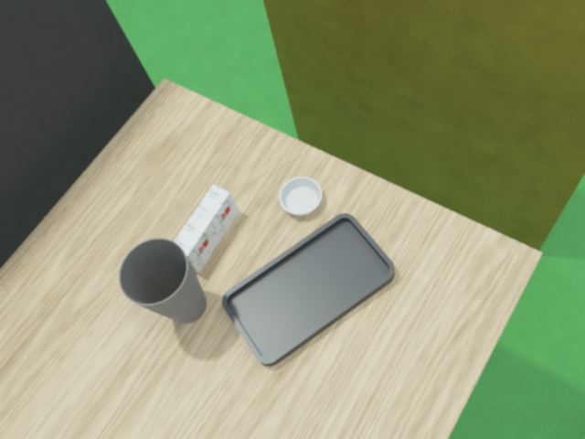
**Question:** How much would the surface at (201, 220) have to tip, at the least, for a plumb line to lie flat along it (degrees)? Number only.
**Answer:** 90

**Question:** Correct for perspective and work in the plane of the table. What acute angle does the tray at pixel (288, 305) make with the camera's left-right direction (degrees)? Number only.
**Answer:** 34

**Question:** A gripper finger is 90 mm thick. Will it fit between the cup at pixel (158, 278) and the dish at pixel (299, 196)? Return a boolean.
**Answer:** True

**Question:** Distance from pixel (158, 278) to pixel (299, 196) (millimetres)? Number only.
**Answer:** 243

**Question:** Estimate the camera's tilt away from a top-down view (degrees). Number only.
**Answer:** 28

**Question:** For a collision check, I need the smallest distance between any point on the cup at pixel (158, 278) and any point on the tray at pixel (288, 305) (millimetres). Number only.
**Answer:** 24

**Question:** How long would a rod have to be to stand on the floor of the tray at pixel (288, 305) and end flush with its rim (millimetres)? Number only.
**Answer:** 12

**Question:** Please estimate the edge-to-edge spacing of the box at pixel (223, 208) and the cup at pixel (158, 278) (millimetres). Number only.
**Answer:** 14

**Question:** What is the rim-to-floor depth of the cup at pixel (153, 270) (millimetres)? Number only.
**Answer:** 133

